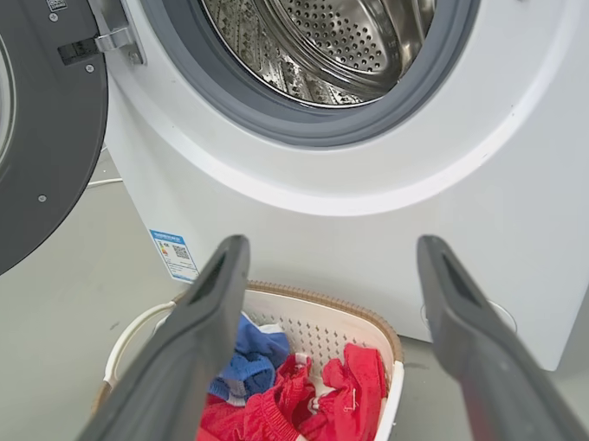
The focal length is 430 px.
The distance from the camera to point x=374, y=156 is 44.6 cm.
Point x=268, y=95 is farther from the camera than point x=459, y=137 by 12.8 cm.
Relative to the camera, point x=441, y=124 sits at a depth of 39.3 cm.
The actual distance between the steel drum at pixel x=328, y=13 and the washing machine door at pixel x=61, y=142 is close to 49.9 cm.
